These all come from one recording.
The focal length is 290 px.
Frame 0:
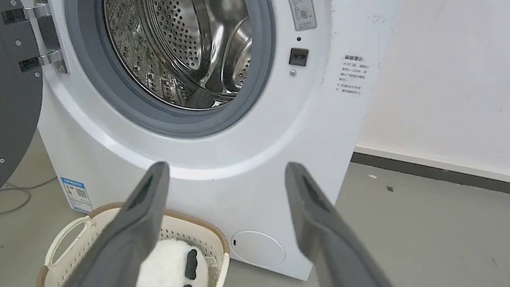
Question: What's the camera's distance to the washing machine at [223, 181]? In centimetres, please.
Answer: 51.4 cm

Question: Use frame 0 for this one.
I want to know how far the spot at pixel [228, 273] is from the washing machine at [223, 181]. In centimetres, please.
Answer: 25.2 cm

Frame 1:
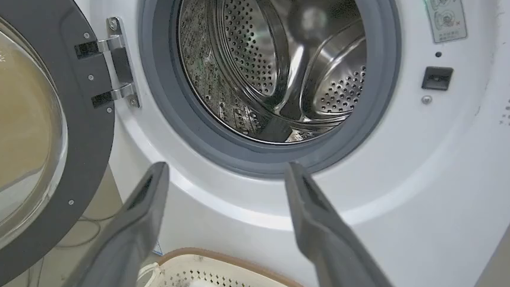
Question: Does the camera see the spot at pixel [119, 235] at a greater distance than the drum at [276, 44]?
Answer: no

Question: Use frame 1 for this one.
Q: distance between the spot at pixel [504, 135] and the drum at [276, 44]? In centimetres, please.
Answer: 52.3 cm

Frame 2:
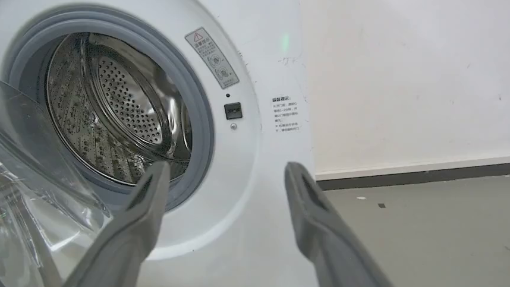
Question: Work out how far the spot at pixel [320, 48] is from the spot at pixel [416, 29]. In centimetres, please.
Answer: 23.3 cm

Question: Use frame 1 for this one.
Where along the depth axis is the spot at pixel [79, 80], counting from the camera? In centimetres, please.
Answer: 37.9 cm

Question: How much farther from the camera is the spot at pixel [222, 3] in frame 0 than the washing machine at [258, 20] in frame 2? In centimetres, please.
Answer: 40.6 cm

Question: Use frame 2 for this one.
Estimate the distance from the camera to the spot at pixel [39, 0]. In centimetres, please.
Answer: 34.6 cm

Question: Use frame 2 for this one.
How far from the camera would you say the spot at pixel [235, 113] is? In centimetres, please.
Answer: 39.4 cm

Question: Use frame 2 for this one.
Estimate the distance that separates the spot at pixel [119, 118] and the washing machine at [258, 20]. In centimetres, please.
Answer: 62.2 cm

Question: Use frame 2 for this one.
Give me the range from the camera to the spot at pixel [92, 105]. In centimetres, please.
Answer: 76.6 cm

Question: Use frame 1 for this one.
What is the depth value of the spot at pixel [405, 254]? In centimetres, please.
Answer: 38.0 cm

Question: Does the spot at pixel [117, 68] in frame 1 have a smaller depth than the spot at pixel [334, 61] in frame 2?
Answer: yes

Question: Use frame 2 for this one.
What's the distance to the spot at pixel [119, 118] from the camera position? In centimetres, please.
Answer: 80.7 cm

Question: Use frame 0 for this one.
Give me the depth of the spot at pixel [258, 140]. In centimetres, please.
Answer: 47.4 cm

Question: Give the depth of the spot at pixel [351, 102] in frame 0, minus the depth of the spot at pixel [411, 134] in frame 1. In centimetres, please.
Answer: 6.0 cm

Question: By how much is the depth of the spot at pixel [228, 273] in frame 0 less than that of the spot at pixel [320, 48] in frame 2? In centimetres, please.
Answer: 17.9 cm

